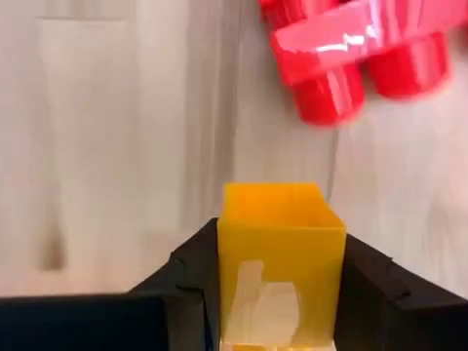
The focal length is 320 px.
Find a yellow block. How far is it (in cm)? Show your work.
Position in the image: (281, 230)
Opposite edges: (219, 266), (341, 266)
Apparent span = 341 - 219 = 122 px
Physical span ≈ 2.9 cm
Depth = focal length * physical span / apparent span = 320 * 2.9 / 122 = 7.6 cm
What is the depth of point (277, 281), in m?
0.076
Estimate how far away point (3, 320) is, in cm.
3.5
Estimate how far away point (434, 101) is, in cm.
13.9
